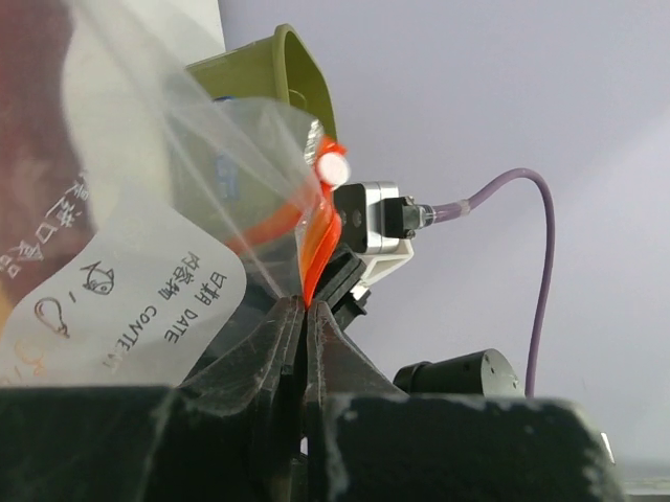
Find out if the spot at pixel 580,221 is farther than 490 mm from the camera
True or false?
True.

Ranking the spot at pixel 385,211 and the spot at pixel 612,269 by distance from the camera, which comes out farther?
spot at pixel 612,269

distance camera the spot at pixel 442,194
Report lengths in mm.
801

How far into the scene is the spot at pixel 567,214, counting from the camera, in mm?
778

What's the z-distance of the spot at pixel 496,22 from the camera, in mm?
750

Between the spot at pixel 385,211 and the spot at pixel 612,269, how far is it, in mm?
685

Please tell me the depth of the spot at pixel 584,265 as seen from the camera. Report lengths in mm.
786

